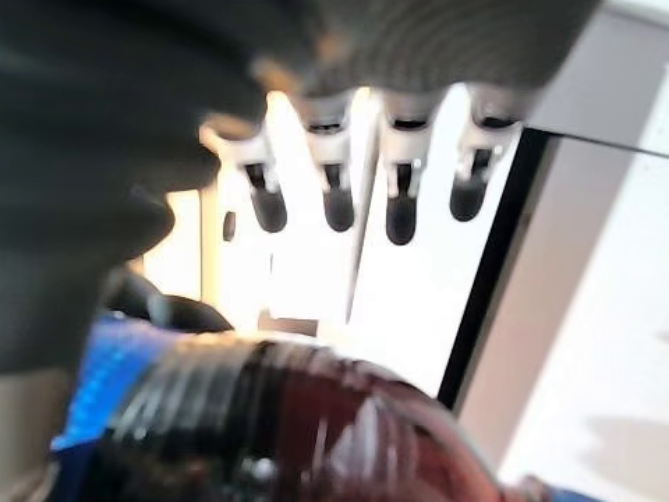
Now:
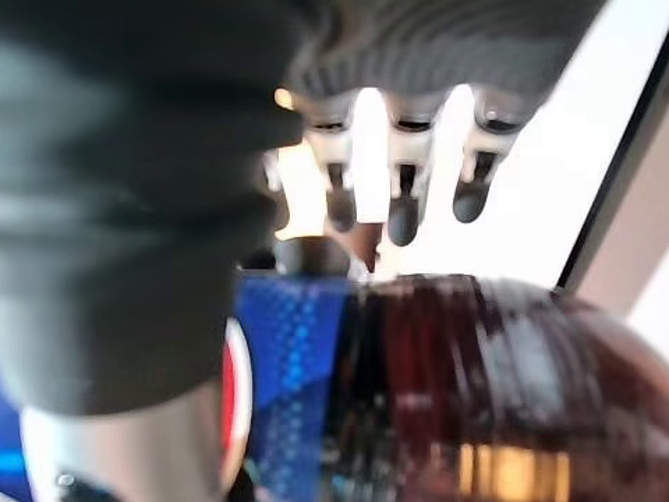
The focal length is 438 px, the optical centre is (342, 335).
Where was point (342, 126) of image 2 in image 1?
on the gripper
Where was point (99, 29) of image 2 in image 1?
on the gripper
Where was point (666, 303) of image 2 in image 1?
[558, 401]
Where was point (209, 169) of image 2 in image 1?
on the gripper
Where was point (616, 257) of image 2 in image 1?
[508, 351]
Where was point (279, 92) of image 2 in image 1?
on the gripper
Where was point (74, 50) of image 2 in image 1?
on the gripper
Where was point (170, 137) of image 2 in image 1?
on the gripper
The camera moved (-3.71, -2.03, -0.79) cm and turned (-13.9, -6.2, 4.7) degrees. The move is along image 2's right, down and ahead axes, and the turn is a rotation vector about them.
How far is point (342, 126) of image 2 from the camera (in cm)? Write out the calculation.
Same point in image 1: it moves with the camera, so can't triangulate
Depth by eye ≈ 11.9 cm
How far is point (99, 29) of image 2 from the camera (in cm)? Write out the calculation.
Same point in image 1: it moves with the camera, so can't triangulate
Depth by eye ≈ 4.2 cm
